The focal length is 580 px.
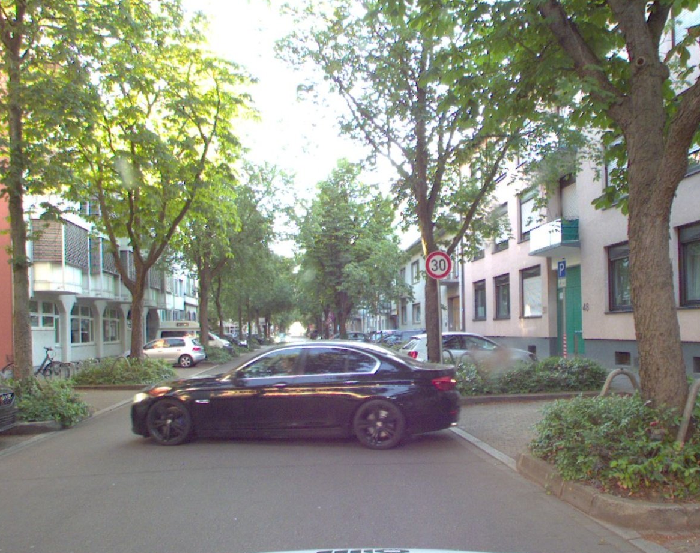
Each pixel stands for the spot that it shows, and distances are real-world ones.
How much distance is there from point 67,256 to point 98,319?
8.09 m

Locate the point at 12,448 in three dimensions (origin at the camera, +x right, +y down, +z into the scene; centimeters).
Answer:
(-496, 252, 842)

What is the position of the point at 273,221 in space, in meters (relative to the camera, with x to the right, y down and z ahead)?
(-4.08, -2.81, 31.63)

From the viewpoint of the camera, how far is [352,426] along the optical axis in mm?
7593

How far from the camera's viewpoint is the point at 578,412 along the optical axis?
559 cm

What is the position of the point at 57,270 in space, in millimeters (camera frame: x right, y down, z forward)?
(-12082, -160, 24337)

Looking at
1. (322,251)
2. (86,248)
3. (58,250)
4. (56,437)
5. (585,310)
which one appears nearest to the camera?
(56,437)

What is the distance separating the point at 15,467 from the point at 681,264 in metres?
14.1

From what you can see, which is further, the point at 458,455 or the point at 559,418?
the point at 458,455

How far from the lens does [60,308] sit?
27.0 m

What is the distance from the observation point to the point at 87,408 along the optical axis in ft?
37.5

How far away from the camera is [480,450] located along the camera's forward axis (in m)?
7.27

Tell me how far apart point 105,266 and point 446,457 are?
26.4m

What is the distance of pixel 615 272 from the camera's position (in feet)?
55.9

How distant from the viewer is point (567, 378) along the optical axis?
492 inches

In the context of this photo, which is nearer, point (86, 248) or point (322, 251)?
point (86, 248)

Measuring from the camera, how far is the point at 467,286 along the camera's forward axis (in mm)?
30851

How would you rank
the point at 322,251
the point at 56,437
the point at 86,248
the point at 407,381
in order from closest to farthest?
the point at 407,381 → the point at 56,437 → the point at 86,248 → the point at 322,251

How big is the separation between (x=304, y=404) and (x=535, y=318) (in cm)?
1619

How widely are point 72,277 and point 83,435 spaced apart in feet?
58.7

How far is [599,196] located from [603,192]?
3.1 inches

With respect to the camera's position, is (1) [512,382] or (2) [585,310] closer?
(1) [512,382]

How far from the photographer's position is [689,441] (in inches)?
199
